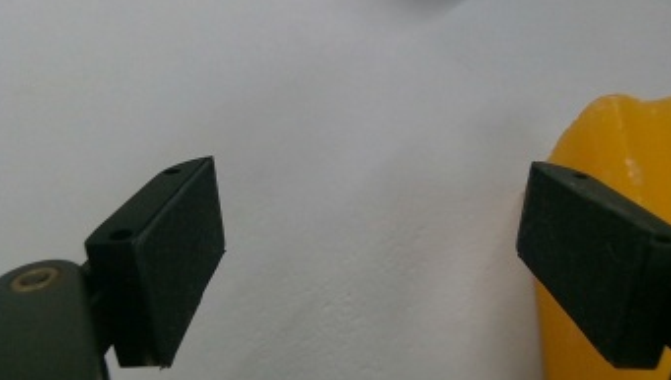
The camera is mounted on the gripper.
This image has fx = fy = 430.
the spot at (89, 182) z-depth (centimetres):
19.4
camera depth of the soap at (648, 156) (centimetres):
11.3
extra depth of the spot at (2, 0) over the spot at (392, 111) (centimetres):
4.4
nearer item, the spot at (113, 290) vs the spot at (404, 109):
spot at (113, 290)
